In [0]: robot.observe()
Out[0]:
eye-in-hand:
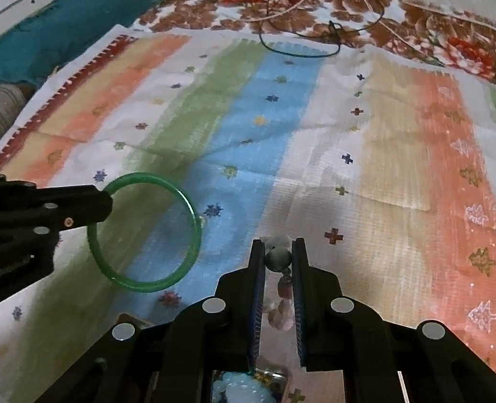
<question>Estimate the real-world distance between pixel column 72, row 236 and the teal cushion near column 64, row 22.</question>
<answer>70.5 cm</answer>
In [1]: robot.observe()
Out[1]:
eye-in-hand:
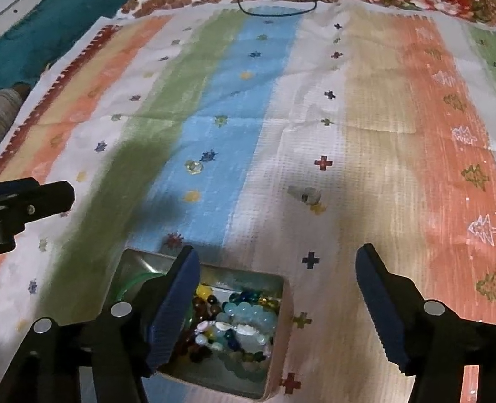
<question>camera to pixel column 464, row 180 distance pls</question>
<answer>27.2 cm</answer>
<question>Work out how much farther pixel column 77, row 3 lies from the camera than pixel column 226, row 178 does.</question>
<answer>32.5 cm</answer>
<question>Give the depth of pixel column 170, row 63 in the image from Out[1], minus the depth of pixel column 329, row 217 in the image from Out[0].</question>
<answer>18.2 cm</answer>
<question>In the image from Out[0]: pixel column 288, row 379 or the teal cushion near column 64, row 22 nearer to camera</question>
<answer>pixel column 288, row 379</answer>
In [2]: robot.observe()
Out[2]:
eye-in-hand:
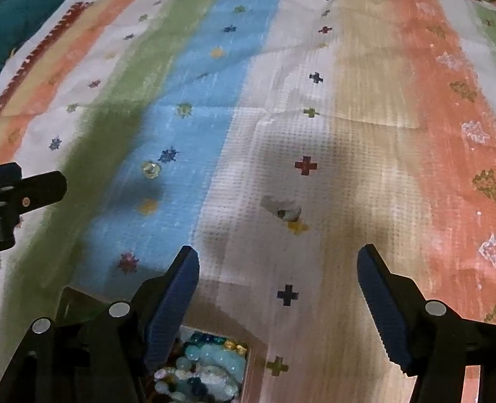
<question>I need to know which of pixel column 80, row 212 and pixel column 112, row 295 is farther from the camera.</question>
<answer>pixel column 80, row 212</answer>
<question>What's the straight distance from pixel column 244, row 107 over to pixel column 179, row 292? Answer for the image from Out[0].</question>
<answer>30.8 cm</answer>
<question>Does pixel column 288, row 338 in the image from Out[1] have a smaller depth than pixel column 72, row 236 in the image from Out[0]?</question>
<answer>yes</answer>
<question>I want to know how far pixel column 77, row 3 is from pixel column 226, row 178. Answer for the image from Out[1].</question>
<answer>86.9 cm</answer>
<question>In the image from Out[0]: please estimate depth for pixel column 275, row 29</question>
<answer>64.6 cm</answer>
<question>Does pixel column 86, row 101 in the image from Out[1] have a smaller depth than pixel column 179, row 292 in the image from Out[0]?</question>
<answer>no</answer>
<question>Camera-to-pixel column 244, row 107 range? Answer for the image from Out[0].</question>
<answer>46.1 cm</answer>
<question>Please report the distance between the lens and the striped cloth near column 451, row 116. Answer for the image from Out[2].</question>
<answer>26.1 cm</answer>
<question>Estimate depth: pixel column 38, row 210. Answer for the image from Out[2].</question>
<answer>28.9 cm</answer>
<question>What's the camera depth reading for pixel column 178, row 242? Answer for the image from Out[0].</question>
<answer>32.6 cm</answer>
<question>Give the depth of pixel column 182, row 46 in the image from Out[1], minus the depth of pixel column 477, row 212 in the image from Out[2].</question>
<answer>32.3 cm</answer>
